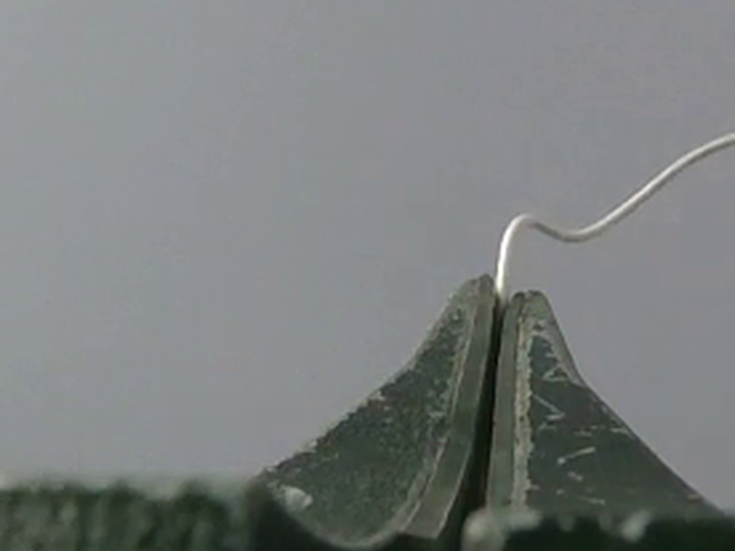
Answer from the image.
**Question:** How far is pixel <448, 472> from me, looking through this camera (inches)? Roughly is fine. Write numbers in words.
**Answer:** Three inches

**Question:** Which object has the greater depth, pixel <395, 520> or pixel <246, 171>?
**Answer:** Pixel <246, 171>

**Question:** If I'm looking through this camera, how far away is pixel <419, 515> (inches)? Roughly is fine. Write numbers in words.
**Answer:** Three inches

**Question:** Which sits closer to the camera, pixel <448, 493> or pixel <19, 99>, in this frame?
**Answer:** Pixel <448, 493>

**Question:** How far off is pixel <211, 62> from whoever took this picture (inches)? Roughly is fine. Write numbers in words.
**Answer:** Fifteen inches

